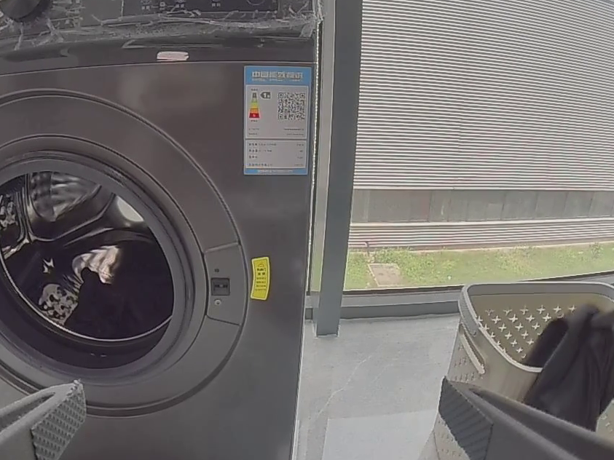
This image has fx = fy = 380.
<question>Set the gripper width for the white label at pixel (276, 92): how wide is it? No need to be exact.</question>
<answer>7 centimeters</answer>
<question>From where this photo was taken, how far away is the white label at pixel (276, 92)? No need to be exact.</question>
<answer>37 centimeters</answer>
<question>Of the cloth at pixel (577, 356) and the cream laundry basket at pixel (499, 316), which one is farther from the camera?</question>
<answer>the cream laundry basket</answer>
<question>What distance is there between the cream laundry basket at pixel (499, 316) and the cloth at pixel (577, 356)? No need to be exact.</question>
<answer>27 centimeters</answer>
